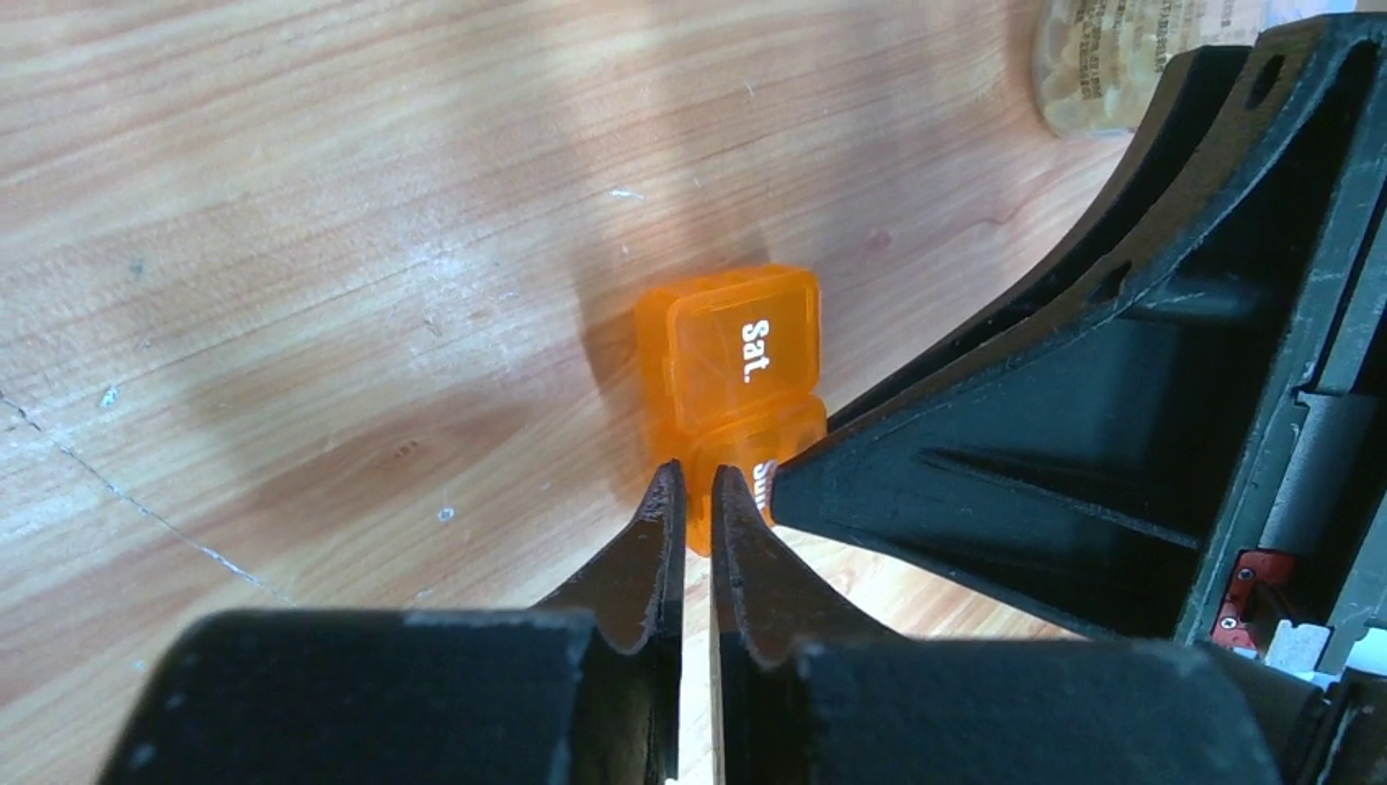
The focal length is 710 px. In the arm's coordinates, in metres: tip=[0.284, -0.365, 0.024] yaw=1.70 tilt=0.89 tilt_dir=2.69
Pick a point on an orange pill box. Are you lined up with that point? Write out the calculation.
Orange pill box: at (730, 322)
Where the gripper would land if it went straight down: (650, 459)
Error right in the image: about 0.004 m
Error up in the image: about 0.034 m
Image right, in the arm's axes = (cos(yaw), sin(yaw)) = (cos(1.70), sin(1.70)) = (-0.129, 0.992)
Image up, in the arm's axes = (-sin(yaw), cos(yaw)) = (-0.992, -0.129)
Move = error right * image right + error up * image up = 0.004 * (-0.129, 0.992) + 0.034 * (-0.992, -0.129) = (-0.034, 0.000) m
Target = tip + move = (0.284, -0.365) + (-0.034, 0.000) = (0.250, -0.365) m
Length of the move = sqrt((-0.034)^2 + 0.000^2) = 0.034 m
Lined up (within 0.02 m)? 0.034 >= 0.02, so no
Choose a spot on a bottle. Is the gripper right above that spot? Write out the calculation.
Bottle: at (1109, 41)
Where the gripper would land if it went straight down: (650, 459)
Error right in the image: about 0.139 m
Error up in the image: about 0.111 m
Image right, in the arm's axes = (cos(yaw), sin(yaw)) = (cos(1.70), sin(1.70)) = (-0.129, 0.992)
Image up, in the arm's axes = (-sin(yaw), cos(yaw)) = (-0.992, -0.129)
Move = error right * image right + error up * image up = 0.139 * (-0.129, 0.992) + 0.111 * (-0.992, -0.129) = (-0.128, 0.124) m
Target = tip + move = (0.284, -0.365) + (-0.128, 0.124) = (0.156, -0.241) m
Length of the move = sqrt((-0.128)^2 + 0.124^2) = 0.178 m
Lined up (within 0.02 m)? 0.178 >= 0.02, so no
